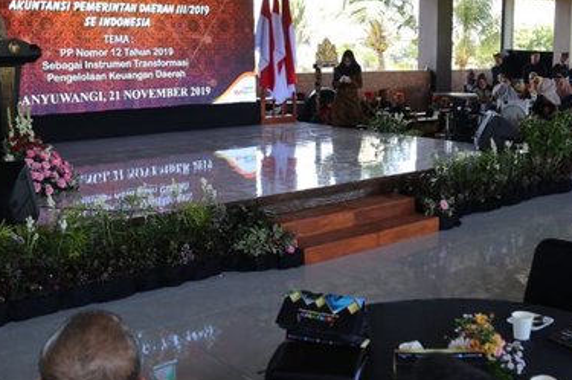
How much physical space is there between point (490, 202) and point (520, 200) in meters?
0.55

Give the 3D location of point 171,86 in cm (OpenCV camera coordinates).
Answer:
(-170, -155, 1035)

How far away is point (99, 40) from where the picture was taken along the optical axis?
31.4 ft

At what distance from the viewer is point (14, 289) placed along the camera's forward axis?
411 centimetres

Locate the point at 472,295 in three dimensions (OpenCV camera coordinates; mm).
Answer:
(1216, 686, 4473)

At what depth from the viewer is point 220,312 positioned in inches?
165

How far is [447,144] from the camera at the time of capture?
895cm

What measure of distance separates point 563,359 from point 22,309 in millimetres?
3122

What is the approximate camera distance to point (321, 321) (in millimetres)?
2121

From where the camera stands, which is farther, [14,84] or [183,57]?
[183,57]

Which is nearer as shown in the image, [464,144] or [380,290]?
[380,290]

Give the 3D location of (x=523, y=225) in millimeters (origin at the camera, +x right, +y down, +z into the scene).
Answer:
(2177, 321, 6220)

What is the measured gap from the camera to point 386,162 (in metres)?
7.38

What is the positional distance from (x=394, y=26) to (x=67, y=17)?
13.9m

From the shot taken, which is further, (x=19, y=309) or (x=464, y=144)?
(x=464, y=144)

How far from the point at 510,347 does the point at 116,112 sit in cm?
867

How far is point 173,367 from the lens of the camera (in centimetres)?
345

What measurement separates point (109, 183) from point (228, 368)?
137 inches

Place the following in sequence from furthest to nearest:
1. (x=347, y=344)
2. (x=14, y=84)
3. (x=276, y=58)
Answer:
(x=276, y=58) → (x=14, y=84) → (x=347, y=344)

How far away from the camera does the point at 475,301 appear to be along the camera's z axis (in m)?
2.49

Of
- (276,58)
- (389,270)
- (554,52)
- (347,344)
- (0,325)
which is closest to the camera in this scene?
(347,344)

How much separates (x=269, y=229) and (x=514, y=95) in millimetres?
6128

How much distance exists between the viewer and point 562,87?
10.1 m
